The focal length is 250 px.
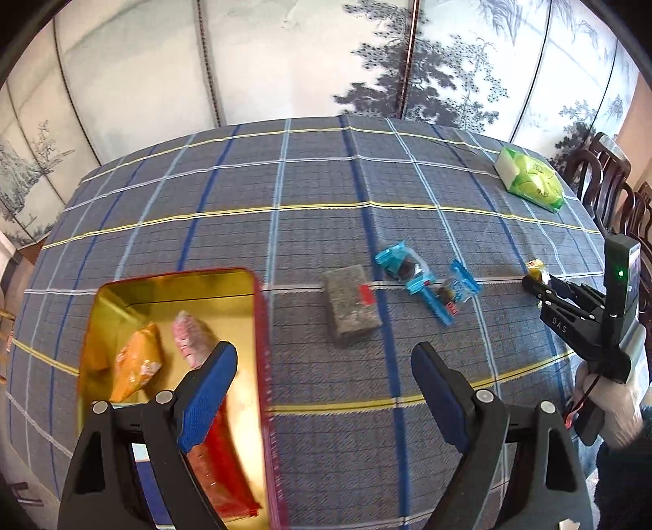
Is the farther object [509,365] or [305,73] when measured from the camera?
[305,73]

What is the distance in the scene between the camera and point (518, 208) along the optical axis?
312 millimetres

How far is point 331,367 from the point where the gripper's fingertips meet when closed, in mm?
75

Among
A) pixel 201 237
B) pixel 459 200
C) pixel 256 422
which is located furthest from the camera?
pixel 459 200

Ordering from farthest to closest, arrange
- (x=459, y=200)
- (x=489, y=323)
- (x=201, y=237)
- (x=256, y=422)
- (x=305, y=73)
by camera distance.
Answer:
(x=305, y=73) > (x=459, y=200) > (x=201, y=237) > (x=489, y=323) > (x=256, y=422)

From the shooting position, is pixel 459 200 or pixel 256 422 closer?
pixel 256 422

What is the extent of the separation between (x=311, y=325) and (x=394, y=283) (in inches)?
3.51

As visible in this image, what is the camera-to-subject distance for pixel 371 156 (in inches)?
13.94

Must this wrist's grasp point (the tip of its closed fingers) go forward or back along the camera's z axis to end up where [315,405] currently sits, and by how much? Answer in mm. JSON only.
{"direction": "forward", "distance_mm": 48}

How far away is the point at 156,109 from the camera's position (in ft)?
1.53

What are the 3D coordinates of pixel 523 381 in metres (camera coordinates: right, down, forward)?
(0.201, 0.105, 0.177)

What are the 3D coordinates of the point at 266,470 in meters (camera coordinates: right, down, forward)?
(-0.034, 0.113, 0.112)

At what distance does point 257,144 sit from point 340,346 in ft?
1.18

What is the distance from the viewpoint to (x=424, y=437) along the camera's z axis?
161 mm

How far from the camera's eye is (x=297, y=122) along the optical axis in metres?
0.42

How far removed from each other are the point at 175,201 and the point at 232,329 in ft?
0.74

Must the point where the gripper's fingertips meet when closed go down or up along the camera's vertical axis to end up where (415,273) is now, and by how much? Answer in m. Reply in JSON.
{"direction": "up", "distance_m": 0.038}

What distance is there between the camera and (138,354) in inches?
6.34

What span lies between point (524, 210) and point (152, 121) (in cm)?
91.8

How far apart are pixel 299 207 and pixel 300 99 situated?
0.44 meters

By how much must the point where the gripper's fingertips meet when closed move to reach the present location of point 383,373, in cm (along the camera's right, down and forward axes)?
(4.9, 4.4, 6.1)

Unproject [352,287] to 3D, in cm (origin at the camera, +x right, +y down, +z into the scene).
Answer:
(2.3, 0.8, 20.5)

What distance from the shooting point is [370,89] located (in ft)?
1.64

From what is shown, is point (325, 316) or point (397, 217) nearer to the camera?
point (325, 316)

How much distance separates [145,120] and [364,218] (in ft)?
2.35

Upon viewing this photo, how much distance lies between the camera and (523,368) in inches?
7.26

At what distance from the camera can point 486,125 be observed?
0.58 m
